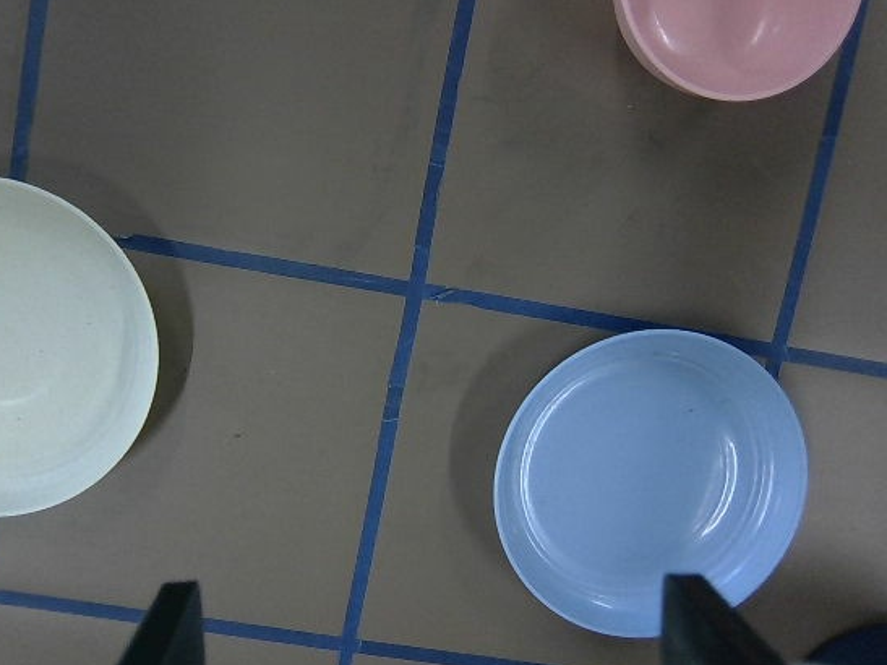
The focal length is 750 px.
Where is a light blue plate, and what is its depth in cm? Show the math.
Position in the image: (654, 456)
Endpoints: (502, 537), (798, 422)
Apparent size = √((798 − 502)² + (537 − 422)²) = 318 px
Actual size ≈ 20.0 cm
Depth = focal length × actual size / apparent size = 750 × 20.0 / 318 = 47.2 cm
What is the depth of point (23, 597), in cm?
48.4
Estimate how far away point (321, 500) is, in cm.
48.5
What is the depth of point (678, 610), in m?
0.140
